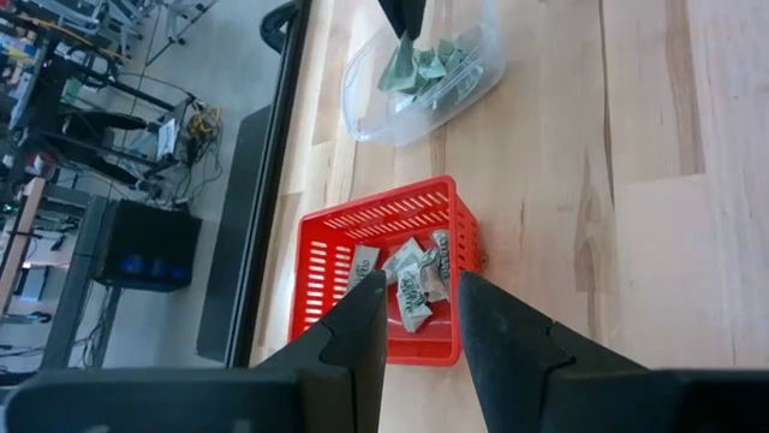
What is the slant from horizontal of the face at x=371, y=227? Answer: approx. 75 degrees
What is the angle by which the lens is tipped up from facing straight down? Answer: approx. 44 degrees
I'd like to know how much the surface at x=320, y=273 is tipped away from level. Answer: approx. 77 degrees
